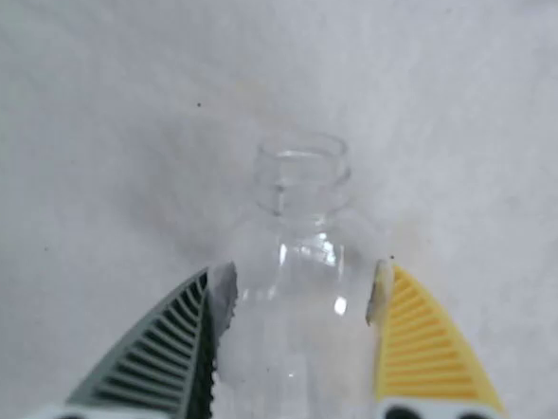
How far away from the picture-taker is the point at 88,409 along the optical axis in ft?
0.296

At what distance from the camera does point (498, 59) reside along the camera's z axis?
0.111 m

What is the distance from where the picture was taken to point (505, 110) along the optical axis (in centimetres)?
11.5

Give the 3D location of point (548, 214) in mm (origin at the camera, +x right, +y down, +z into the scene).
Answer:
(78, 1, 124)

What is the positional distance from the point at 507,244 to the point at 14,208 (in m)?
0.144

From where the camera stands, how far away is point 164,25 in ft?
0.360

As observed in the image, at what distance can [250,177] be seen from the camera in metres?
0.123

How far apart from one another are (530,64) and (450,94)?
0.070 ft

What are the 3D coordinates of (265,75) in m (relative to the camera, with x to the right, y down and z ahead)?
(-0.003, -0.035, 0.112)

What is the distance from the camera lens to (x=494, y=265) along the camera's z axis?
12.8 centimetres

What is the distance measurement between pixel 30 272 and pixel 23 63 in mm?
60

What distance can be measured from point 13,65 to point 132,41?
3.3cm

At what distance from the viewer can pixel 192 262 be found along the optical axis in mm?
128

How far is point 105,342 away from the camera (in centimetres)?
13.6

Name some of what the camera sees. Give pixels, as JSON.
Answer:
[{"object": "clear bottle", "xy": [298, 262]}]
